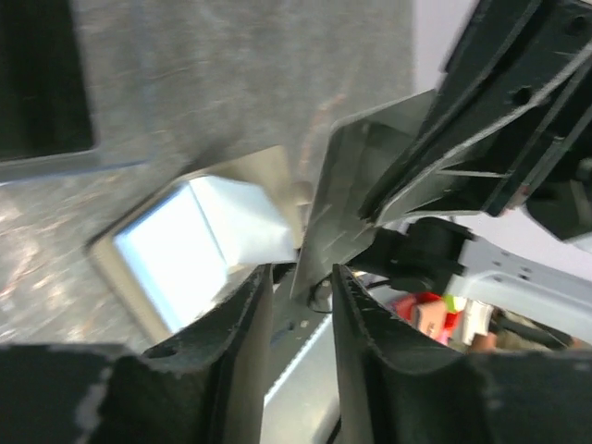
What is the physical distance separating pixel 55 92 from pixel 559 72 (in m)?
0.24

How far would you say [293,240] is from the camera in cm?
33.0

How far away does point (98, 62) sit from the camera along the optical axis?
23.4 centimetres

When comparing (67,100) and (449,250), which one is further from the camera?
(449,250)

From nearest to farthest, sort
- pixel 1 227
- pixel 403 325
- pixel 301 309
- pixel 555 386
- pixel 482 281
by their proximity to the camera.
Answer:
pixel 555 386 → pixel 403 325 → pixel 1 227 → pixel 482 281 → pixel 301 309

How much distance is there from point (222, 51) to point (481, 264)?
0.34m

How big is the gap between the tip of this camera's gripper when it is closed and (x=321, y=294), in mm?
347

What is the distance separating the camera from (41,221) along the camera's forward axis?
0.733ft

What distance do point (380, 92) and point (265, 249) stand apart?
0.33 m

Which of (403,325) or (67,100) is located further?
(67,100)

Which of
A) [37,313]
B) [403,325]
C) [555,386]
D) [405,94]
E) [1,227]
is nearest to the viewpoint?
[555,386]

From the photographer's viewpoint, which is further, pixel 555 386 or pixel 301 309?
pixel 301 309

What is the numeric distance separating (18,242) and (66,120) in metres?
0.07

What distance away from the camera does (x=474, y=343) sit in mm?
1416

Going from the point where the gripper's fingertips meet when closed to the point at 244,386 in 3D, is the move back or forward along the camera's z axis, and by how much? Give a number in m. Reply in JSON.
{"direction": "back", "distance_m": 0.074}

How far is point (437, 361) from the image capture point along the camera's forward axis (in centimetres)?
6.4

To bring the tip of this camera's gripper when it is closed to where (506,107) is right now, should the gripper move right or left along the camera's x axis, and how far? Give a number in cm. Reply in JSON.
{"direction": "right", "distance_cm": 8.8}

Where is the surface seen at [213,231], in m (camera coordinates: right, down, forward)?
(-0.066, 0.008, 0.325)

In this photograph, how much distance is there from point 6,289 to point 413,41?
60.6 cm

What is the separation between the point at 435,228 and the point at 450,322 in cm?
51.8

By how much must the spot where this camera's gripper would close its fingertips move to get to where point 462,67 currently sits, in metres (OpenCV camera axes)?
(0.073, -0.089, 0.030)

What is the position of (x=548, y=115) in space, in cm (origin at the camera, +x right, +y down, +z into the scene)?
(11.6, -4.9, 18.0)

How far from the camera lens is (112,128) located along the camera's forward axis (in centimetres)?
24.7

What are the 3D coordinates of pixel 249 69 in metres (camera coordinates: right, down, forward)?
(-0.039, -0.127, 0.335)

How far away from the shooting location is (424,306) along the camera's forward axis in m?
0.78

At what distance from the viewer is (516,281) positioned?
0.41 meters

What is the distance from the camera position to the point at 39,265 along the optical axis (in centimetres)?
22.7
